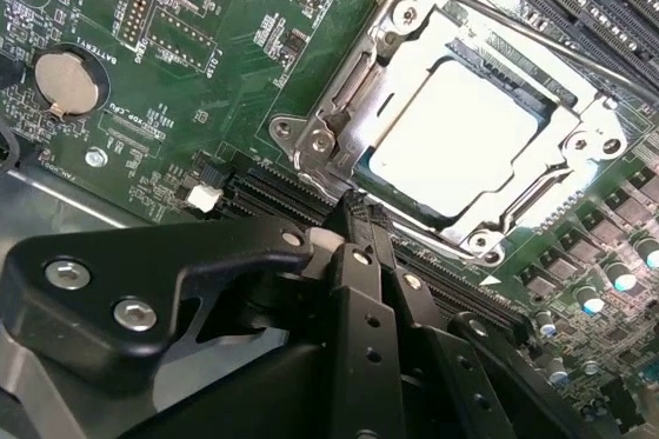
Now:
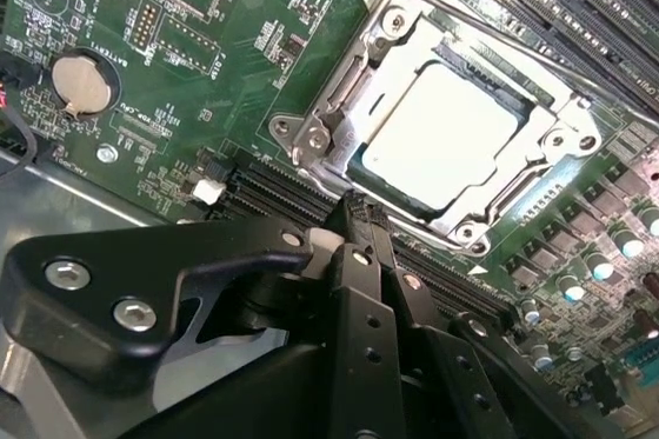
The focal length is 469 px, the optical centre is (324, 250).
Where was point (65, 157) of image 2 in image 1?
[51, 161]
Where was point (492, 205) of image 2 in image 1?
[508, 212]
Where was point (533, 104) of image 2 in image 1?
[555, 104]
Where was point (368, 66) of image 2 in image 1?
[377, 63]
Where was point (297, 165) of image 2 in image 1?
[299, 170]
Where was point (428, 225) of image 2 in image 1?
[440, 234]
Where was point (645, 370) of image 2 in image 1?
out of view
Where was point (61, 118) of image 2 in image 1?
[46, 119]
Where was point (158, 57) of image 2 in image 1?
[149, 53]
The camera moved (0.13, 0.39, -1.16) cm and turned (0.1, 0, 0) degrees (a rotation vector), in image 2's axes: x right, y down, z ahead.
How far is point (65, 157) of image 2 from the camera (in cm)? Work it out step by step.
Same point in image 1: (51, 161)
Lens distortion: small
Corrected for the turn = (51, 161) rotated by (-0.1, 0, 0) degrees = (51, 162)
Parallax in x = 51 − 65 = -14 px
Pixels from centre = 51 − 324 = -273 px
Depth = (focal length × move right − pixels from centre × move ahead) ÷ parallax = (469 × 0.13 − (-273) × (-1.16)) ÷ (-14) = (60.97 − 316.68) ÷ (-14) = -255.71 ÷ (-14) = 18.3 cm
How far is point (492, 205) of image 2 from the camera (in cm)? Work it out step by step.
Same point in image 1: (508, 212)
Lens distortion: small
Corrected for the turn = (508, 212) rotated by (-0.1, 0, 0) degrees = (508, 213)
Parallax in x = 508 − 492 = 16 px
Pixels from centre = 508 − 324 = 184 px
Depth = (focal length × move right − pixels from centre × move ahead) ÷ parallax = (469 × 0.13 − 184 × (-1.16)) ÷ 16 = (60.97 − (-213.44)) ÷ 16 = 274.41 ÷ 16 = 17.2 cm
